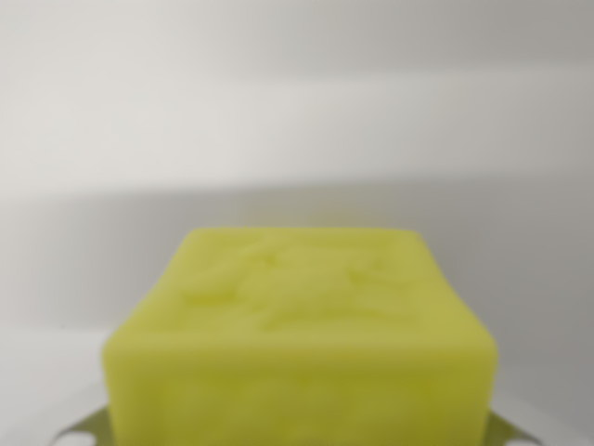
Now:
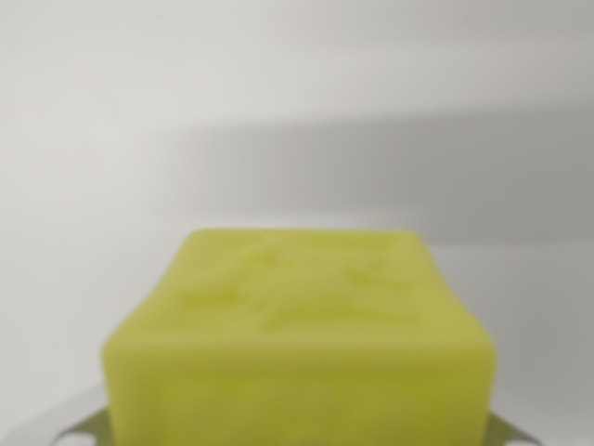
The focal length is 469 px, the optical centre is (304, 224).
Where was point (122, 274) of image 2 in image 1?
[5, 393]
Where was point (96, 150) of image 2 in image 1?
out of view
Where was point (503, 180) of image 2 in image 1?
out of view
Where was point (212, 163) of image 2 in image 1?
[142, 219]
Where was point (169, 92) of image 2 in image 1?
[61, 96]
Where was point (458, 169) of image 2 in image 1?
[567, 228]
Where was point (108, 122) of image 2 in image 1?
out of view
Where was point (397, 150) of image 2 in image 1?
[463, 197]
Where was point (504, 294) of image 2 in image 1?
out of view
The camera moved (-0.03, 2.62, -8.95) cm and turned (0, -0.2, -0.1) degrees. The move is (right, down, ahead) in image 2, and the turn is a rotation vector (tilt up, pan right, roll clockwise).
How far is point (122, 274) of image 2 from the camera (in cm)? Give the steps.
Match in image 1: (5, 393)
Lens distortion: small
Without the rotation = (5, 393) rotated by (0, 0.2, 0.1) degrees = (7, 392)
Parallax in y = 392 - 274 = 118 px
Pixels from centre = 392 - 224 = 168 px
Depth = (focal length * move down - pixels from centre * move ahead) / parallax = (469 * 2.62 - 168 * (-8.95)) / 118 = (1228.78 - (-1503.6)) / 118 = 2732.38 / 118 = 23.2 cm
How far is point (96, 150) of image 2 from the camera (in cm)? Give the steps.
Match in image 1: out of view, so can't triangulate
Depth by eye ≈ 21.4 cm
